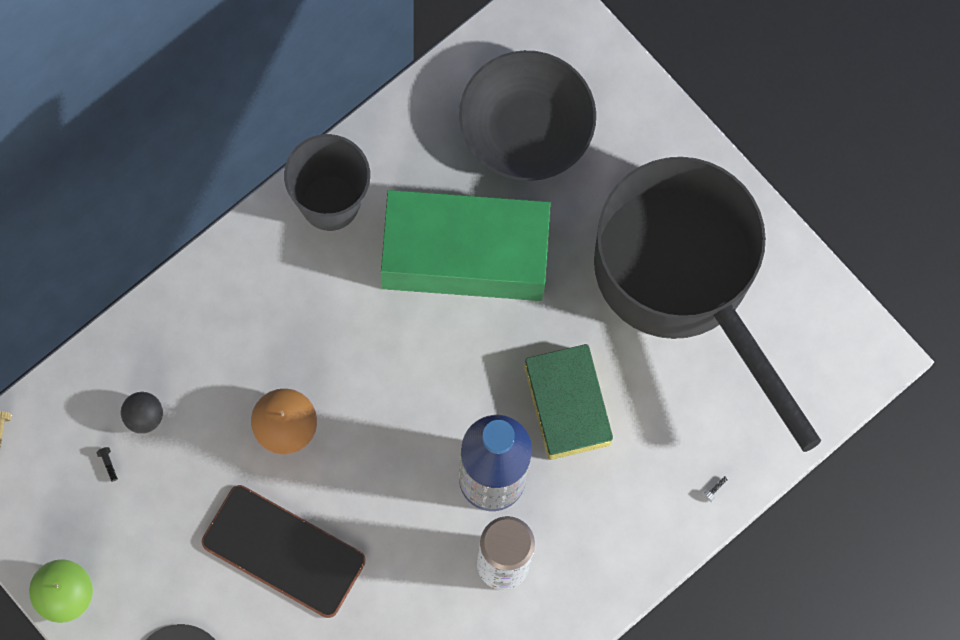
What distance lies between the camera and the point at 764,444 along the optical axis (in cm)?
271.5

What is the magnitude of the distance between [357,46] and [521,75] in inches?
29.37

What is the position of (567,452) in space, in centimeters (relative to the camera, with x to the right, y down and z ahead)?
(8.9, 13.4, 268.5)

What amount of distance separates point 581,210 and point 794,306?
0.798 feet

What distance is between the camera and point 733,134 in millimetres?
3723

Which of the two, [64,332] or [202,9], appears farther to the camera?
[64,332]

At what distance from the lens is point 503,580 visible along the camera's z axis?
260.6 cm

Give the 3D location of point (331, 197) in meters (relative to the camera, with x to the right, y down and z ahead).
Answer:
(-0.155, -0.128, 2.765)

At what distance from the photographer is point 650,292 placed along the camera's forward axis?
274.7 cm

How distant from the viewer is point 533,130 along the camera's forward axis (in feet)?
9.147

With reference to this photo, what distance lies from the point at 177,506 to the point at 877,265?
134.2 cm

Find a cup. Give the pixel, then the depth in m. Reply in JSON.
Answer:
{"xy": [327, 180], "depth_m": 2.769}

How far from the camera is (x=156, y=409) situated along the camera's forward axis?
2672mm

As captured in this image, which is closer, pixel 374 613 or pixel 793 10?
pixel 374 613

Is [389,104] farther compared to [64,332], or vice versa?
[64,332]

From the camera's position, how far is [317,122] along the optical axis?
11.976ft

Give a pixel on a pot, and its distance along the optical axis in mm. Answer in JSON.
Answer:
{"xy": [689, 263], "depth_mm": 2756}

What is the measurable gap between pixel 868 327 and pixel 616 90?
365mm

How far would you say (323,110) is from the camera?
3.625 meters
